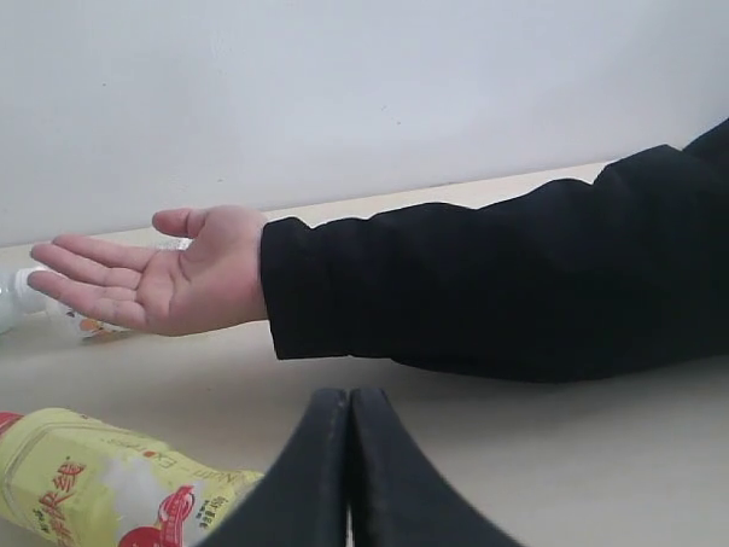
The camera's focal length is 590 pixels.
How much reach is still needed along the approach axis to get level with the yellow red-cap juice bottle? Reply in plain English.

The forward offset of the yellow red-cap juice bottle from the gripper's fingertips along the approach axis is 134 mm.

How much reach is still needed along the approach axis to get level with the black-sleeved forearm? Reply in plain English.

The forward offset of the black-sleeved forearm from the gripper's fingertips along the approach axis is 186 mm.

Where does the black-sleeved forearm sit laterally compared with the fingertips? Reply in plain English.

The sideways correction needed to align the end effector with the black-sleeved forearm is 83 mm to the right.

Going by the picture from the wrist, should the gripper shift up or shift down to point at the yellow red-cap juice bottle? Reply in plain English.

To be aimed dead at the yellow red-cap juice bottle, I should move in my camera view down.

Determine if the yellow red-cap juice bottle is positioned left of the end effector. (yes/no)

yes

